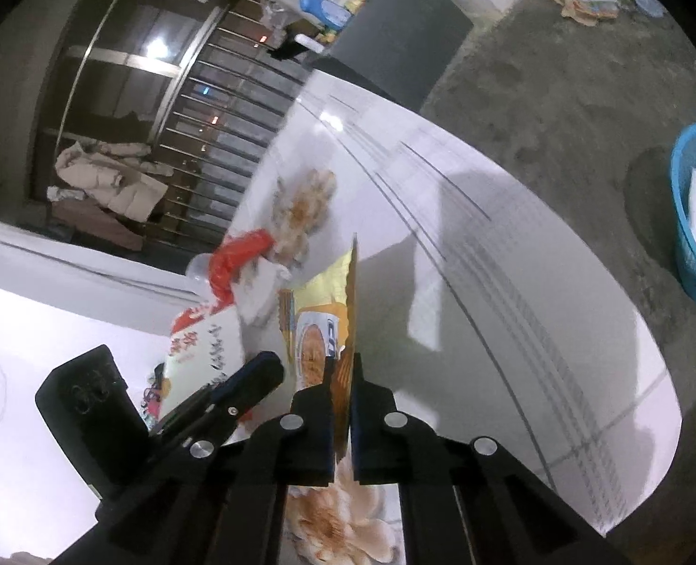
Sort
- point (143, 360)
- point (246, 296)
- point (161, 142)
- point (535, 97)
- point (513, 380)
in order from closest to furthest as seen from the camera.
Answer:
point (513, 380), point (246, 296), point (535, 97), point (143, 360), point (161, 142)

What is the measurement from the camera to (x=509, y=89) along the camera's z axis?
620mm

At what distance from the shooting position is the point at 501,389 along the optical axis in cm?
9.4

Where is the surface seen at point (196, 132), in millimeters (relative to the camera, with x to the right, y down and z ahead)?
(-1213, -1235, 1898)

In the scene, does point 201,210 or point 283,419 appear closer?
point 283,419

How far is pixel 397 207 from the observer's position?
0.559 feet

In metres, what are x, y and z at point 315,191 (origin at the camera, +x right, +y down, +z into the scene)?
(-0.030, -0.087, 0.268)

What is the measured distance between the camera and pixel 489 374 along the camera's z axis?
0.328ft

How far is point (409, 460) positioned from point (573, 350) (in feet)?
0.227

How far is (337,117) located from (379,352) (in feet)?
0.832

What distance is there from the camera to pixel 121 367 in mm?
1236

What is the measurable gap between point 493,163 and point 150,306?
162.0 cm

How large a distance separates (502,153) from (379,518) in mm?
794

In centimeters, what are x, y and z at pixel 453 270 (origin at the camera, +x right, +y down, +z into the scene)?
(4.9, -0.6, 12.8)

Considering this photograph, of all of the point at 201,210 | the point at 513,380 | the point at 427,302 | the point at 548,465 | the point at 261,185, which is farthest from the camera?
the point at 201,210

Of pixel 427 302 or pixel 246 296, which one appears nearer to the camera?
pixel 427 302

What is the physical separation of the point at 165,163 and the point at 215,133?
48.1 centimetres

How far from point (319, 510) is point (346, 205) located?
0.218 metres

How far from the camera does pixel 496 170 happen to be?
125mm

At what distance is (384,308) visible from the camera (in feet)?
0.513

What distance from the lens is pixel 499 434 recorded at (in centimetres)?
8.7

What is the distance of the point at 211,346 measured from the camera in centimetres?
28.8
